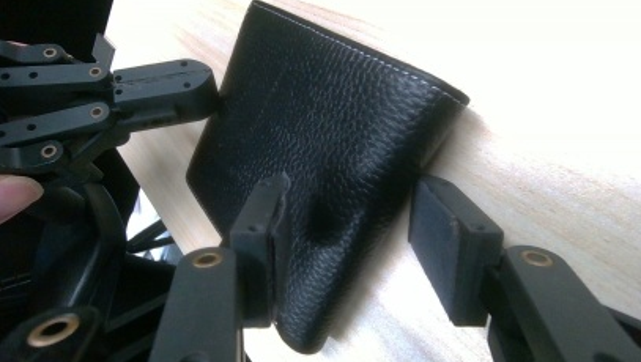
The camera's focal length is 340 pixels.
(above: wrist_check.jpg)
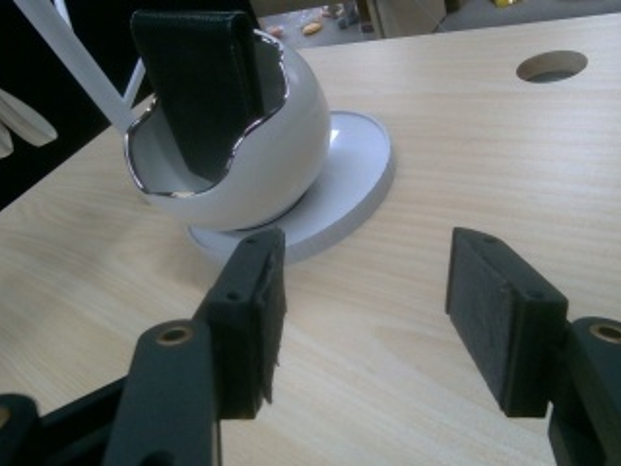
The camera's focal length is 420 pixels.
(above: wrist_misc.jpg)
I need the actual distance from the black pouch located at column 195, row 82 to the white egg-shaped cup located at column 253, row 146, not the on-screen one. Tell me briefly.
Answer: About 2.4 in apart.
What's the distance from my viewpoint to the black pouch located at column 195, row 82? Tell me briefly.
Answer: It's about 9.7 in away.
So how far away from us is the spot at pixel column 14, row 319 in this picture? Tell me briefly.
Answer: Somewhere near 13.4 in.
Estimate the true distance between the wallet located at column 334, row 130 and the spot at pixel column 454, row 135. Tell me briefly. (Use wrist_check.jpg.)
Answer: Around 1.3 in, point to point.
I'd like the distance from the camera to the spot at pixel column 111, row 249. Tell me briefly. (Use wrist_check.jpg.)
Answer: 8.6 in or so.
